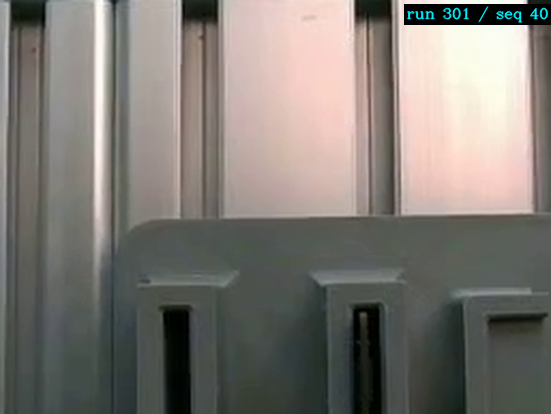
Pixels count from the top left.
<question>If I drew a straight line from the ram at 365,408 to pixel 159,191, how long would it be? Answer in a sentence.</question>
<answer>Pixel 159,191 lies at a distance from the ram at 365,408 of about 6.7 centimeters.</answer>
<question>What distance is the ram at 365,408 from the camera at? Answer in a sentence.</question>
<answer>From the viewpoint of this photo, the ram at 365,408 is 16.1 centimeters away.</answer>
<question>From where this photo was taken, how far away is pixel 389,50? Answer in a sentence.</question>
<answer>From where the picture was taken, pixel 389,50 is about 19.9 centimeters away.</answer>
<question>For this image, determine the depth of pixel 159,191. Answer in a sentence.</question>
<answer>From where the picture was taken, pixel 159,191 is about 19.1 centimeters away.</answer>
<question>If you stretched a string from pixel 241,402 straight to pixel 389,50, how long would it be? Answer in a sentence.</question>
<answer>The actual distance between pixel 241,402 and pixel 389,50 is close to 8.7 centimeters.</answer>
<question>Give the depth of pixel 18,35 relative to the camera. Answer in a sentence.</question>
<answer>The estimated depth of pixel 18,35 from the camera is 19.9 centimeters.</answer>
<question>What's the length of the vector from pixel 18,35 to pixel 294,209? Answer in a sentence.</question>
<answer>The distance of pixel 18,35 from pixel 294,209 is about 7.6 centimeters.</answer>
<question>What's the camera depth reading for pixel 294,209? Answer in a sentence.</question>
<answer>The depth of pixel 294,209 is 19.1 centimeters.</answer>
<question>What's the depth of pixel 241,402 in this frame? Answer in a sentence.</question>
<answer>The distance from the camera to pixel 241,402 is 18.1 centimeters.</answer>
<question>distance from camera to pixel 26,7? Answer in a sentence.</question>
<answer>Judging by eye, pixel 26,7 is 19.9 centimeters from the camera.</answer>
